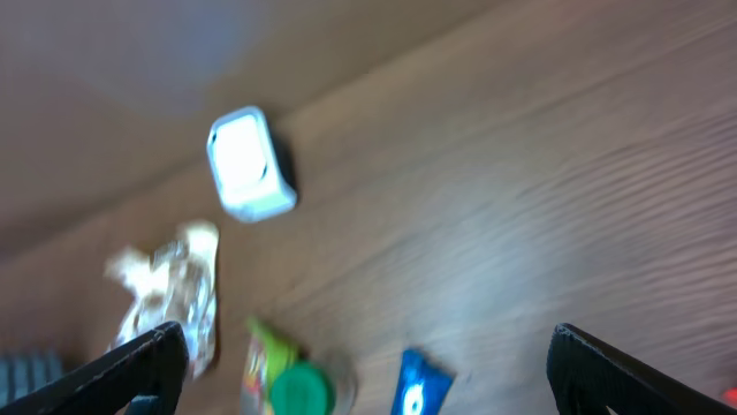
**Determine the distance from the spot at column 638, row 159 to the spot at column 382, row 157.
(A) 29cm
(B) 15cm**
(A) 29cm

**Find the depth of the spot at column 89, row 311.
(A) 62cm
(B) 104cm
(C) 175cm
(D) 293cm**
(A) 62cm

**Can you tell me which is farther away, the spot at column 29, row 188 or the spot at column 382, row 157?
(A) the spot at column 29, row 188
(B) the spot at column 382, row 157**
(A) the spot at column 29, row 188

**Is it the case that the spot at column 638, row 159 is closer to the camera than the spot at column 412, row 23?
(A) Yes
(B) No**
(A) Yes

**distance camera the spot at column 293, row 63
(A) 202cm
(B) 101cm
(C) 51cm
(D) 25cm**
(C) 51cm

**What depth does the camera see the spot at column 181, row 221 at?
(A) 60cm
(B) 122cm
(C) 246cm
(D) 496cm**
(A) 60cm

